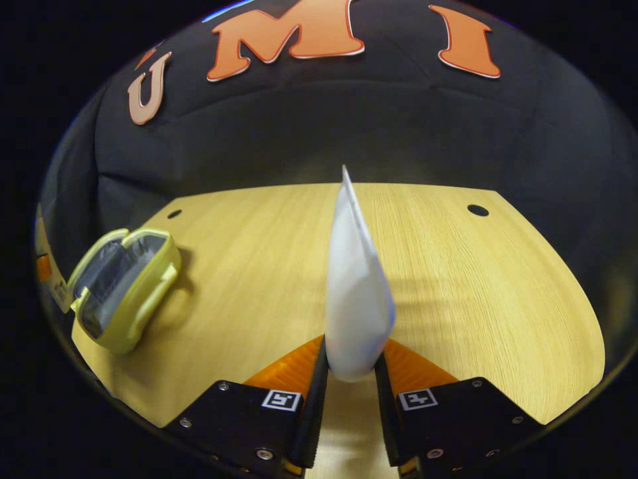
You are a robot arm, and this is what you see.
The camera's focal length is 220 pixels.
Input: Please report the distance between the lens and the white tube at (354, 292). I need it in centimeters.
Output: 8.5 centimeters
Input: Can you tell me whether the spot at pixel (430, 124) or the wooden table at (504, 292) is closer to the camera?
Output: the wooden table at (504, 292)
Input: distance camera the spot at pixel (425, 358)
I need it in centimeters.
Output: 9.3 centimeters
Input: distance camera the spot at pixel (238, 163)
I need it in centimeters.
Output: 51.6 centimeters
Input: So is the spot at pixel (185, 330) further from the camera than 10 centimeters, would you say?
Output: yep
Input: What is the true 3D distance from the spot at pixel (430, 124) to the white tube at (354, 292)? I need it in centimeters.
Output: 46.7 centimeters
